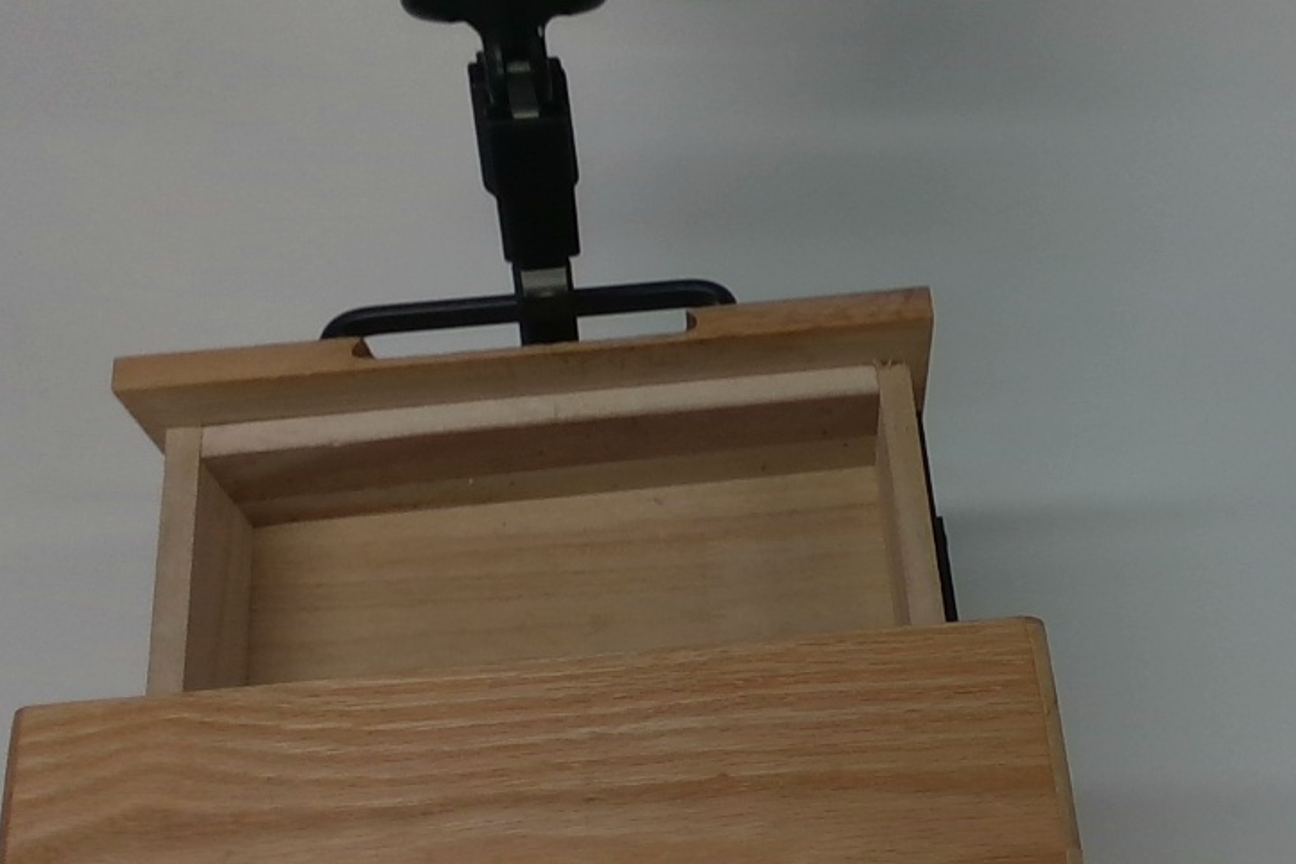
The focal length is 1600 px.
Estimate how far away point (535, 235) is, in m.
0.571
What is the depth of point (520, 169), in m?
0.554
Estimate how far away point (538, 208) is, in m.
0.642
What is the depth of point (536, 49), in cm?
55.9
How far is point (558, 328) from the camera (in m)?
0.604
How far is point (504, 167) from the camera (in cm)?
54.8
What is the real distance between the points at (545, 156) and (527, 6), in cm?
5.3
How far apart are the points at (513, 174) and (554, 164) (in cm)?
1.5
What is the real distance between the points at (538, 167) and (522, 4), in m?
0.056
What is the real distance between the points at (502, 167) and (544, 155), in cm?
1.5
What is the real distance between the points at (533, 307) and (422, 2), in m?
0.114
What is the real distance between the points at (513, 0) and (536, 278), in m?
0.101
